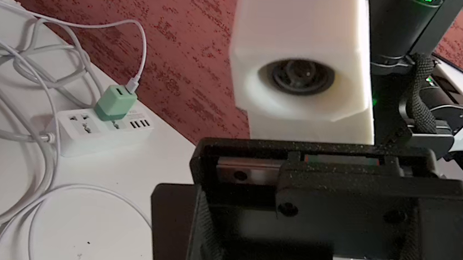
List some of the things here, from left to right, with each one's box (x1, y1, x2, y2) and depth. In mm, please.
1. white power strip: [47, 105, 154, 158], 488 mm
2. green plug adapter: [95, 85, 137, 121], 522 mm

